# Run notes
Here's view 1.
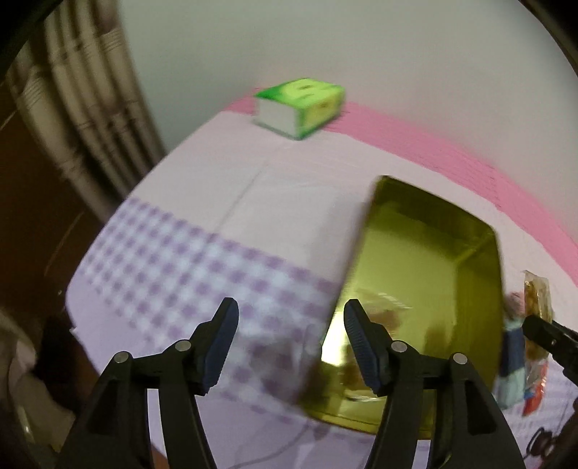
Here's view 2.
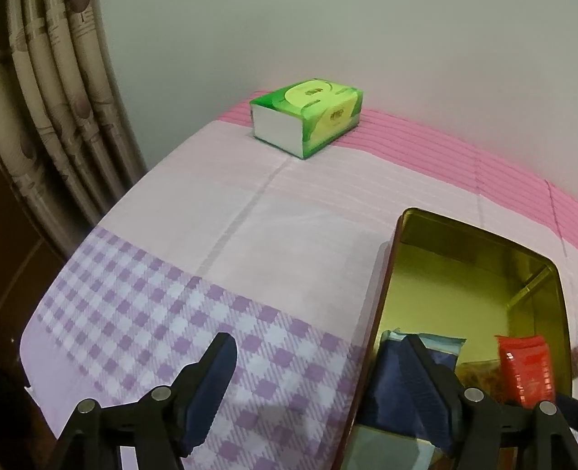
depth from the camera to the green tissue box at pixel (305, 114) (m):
0.31
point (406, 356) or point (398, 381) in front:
point (406, 356)
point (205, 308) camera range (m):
0.22
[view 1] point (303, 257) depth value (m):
0.22
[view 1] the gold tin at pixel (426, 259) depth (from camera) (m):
0.22
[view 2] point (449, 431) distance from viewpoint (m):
0.05
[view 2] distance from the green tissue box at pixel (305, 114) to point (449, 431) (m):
0.32
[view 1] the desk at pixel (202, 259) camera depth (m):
0.22
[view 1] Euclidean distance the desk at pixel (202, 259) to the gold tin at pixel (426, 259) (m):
0.25
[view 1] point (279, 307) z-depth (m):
0.20
